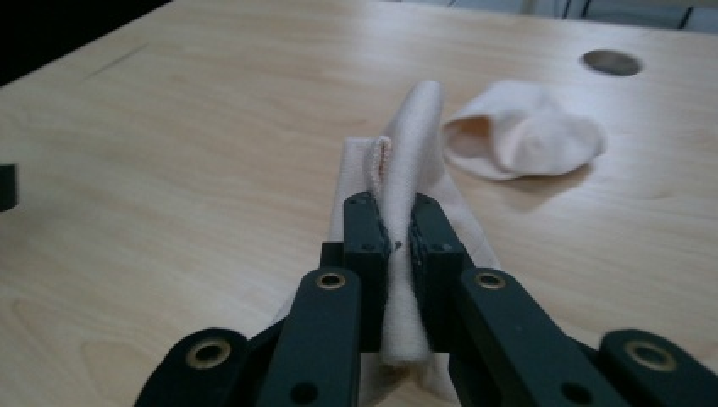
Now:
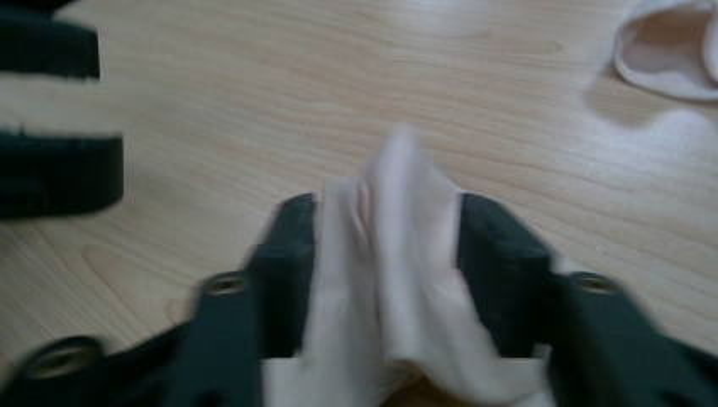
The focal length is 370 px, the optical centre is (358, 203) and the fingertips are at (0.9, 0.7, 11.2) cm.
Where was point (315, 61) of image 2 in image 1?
[228, 141]
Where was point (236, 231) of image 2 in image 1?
[145, 284]
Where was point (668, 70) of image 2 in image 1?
[477, 157]
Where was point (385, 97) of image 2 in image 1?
[277, 173]
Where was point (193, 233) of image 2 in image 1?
[108, 286]
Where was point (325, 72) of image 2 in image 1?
[235, 150]
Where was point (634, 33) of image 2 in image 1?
[456, 129]
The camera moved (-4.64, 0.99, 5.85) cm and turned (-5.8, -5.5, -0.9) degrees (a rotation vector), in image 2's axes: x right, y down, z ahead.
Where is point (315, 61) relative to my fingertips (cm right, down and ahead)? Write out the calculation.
In image 1: (228, 141)
Lens distortion: small
Without the rotation = (228, 141) rotated by (5.8, 5.5, 0.9) degrees = (266, 102)
Disparity in x = 266 − 315 = -49 px
Pixels from centre = 266 − 358 = -92 px
Depth = (focal length × move right − pixels from centre × move ahead) / disparity = (370 × (-4.64) − (-92) × 5.85) / (-49) = (-1716.8 − (-538.2)) / (-49) = -1178.6 / (-49) = 24.1 cm
Right of the camera = (x − centre x) × depth / focal length = (315 − 358) × 24.1 / 370 = -2.8 cm
Down from the camera = (y − centre y) × depth / focal length = (61 − 203) × 24.1 / 370 = -9.2 cm
From the fingertips = (right, down, depth) − fingertips = (-2.8, -9.2, 24.1) − (0.9, 0.7, 11.2) = (-3.7, -9.9, 12.9) cm
Would the fingertips close on that exact spot? no
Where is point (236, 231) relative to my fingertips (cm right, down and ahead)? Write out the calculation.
In image 1: (145, 284)
Lens distortion: small
Without the rotation = (145, 284) rotated by (5.8, 5.5, 0.9) degrees = (192, 240)
Disparity in x = 192 − 236 = -44 px
Pixels from centre = 192 − 358 = -166 px
Depth = (focal length × move right − pixels from centre × move ahead) / disparity = (370 × (-4.64) − (-166) × 5.85) / (-44) = (-1716.8 − (-971.1)) / (-44) = -745.7 / (-44) = 16.9 cm
Right of the camera = (x − centre x) × depth / focal length = (236 − 358) × 16.9 / 370 = -5.6 cm
Down from the camera = (y − centre y) × depth / focal length = (231 − 203) × 16.9 / 370 = 1.3 cm
From the fingertips = (right, down, depth) − fingertips = (-5.6, 1.3, 16.9) − (0.9, 0.7, 11.2) = (-6.5, 0.6, 5.7) cm
Would the fingertips close on that exact spot? no
